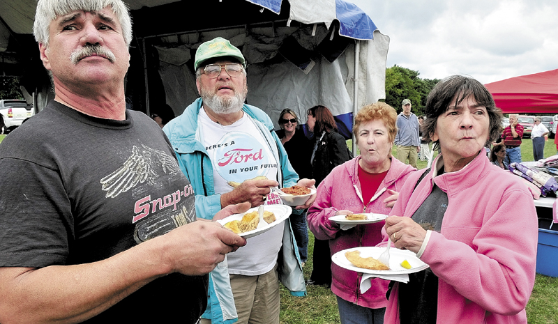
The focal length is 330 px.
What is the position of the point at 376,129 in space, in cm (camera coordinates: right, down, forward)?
(85, -28, 288)

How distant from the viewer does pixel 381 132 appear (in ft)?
9.43

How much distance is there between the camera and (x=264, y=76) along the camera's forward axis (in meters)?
6.47

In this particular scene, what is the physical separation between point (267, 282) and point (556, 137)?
486 inches

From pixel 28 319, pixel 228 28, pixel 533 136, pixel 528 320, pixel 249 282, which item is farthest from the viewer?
pixel 533 136

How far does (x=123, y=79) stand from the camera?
1.52 metres

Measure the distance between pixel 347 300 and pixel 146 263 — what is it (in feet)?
6.46

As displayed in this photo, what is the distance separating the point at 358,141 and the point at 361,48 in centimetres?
315

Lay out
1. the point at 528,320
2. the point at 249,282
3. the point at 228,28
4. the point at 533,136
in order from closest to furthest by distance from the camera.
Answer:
1. the point at 249,282
2. the point at 528,320
3. the point at 228,28
4. the point at 533,136

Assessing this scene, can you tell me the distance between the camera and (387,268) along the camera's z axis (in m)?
1.83

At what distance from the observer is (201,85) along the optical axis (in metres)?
2.73

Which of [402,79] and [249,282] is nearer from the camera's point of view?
[249,282]

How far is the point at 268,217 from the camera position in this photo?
2096 millimetres

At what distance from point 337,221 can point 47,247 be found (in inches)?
71.6

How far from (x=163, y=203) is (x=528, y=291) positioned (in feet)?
5.27

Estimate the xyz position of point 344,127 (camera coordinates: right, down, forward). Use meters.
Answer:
(1.19, -0.62, 6.02)

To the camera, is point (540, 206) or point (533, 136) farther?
point (533, 136)

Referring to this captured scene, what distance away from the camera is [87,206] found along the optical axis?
1151 mm

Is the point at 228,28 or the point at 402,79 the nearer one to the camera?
the point at 228,28

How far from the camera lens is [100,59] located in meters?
1.35

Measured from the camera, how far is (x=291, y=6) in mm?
4133

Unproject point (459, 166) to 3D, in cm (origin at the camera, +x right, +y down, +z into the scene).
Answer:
(99, 2, 183)

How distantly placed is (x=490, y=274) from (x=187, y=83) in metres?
6.54
